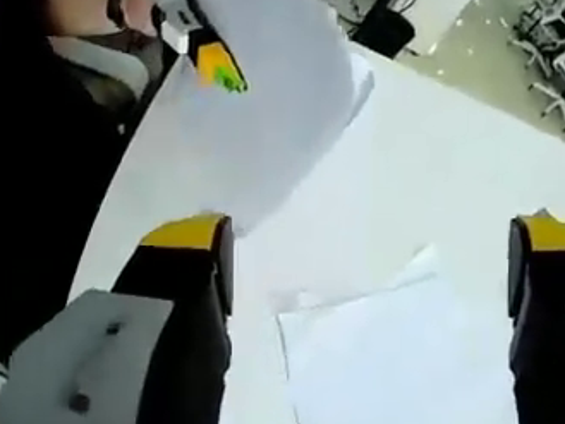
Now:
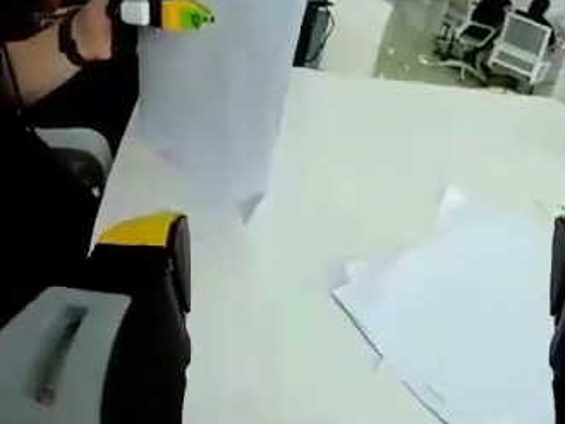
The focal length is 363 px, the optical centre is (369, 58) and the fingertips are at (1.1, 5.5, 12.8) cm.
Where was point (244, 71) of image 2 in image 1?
[272, 122]
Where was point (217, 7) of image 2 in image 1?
[250, 79]
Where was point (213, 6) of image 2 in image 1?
[245, 70]
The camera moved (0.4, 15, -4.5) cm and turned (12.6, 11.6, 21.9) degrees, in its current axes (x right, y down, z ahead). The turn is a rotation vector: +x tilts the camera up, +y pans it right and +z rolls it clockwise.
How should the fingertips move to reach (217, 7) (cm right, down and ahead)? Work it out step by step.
Match in image 1: (250, 79)
Lens distortion: significant, but it mostly cancels in the depth
With the camera's turn undone = (250, 79) rotated by (-12.6, -11.6, -21.9) degrees = (190, 231)
Shift in y = 231 - 7 = 224 px
Pixels from centre = 231 - 58 = 173 px
Depth = (focal length * move down - pixels from centre * move ahead) / shift = (363 * 15 - 173 * (-4.5)) / 224 = (5445 - (-778.5)) / 224 = 6223.5 / 224 = 27.8 cm
Right of the camera: about -12.6 cm
Down from the camera: about -4.2 cm
From the fingertips = (right, down, depth) - fingertips = (-12.6, -4.2, 27.8) - (1.1, 5.5, 12.8) = (-13.7, -9.7, 15.0) cm
Would closing now pinch that exact spot? no
